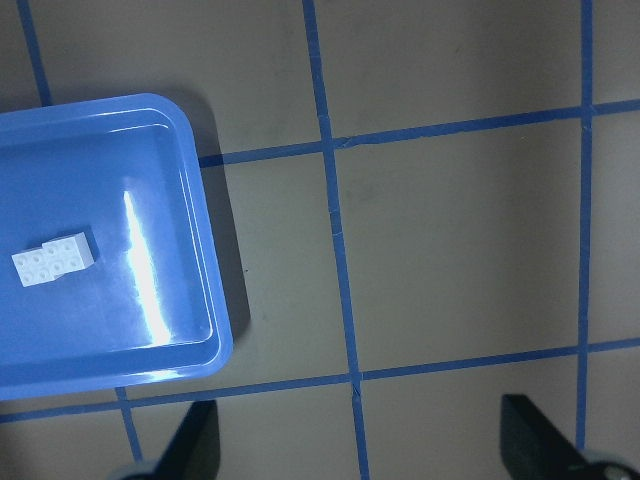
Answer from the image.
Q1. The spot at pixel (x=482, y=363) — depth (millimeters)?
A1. 485 millimeters.

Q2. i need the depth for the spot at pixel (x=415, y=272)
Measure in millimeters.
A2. 459 millimeters.

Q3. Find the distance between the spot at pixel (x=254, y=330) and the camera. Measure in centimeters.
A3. 47.3 centimeters.

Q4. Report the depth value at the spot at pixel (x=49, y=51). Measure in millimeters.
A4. 405 millimeters.

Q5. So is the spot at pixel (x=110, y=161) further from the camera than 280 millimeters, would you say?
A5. Yes.

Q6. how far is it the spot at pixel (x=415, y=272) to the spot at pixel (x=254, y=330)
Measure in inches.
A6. 6.8 inches.

